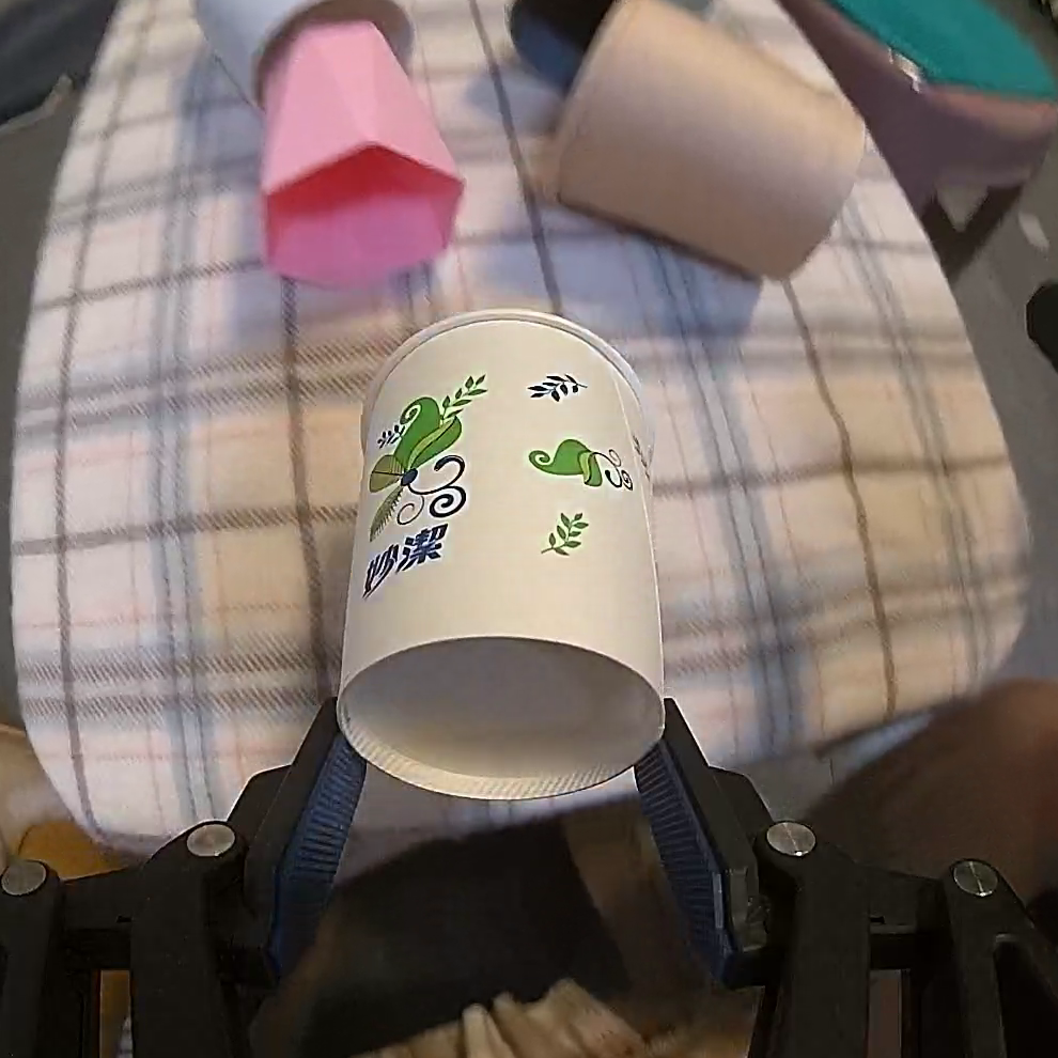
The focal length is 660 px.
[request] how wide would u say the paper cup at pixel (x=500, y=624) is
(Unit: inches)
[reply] 1.9
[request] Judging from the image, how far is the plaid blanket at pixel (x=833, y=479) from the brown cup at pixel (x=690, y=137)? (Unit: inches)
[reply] 4.9
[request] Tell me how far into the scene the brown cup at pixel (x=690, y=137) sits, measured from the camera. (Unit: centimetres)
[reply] 16.0
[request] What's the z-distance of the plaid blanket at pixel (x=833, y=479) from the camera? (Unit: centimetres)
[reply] 20.8
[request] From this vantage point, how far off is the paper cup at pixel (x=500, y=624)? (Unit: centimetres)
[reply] 8.7
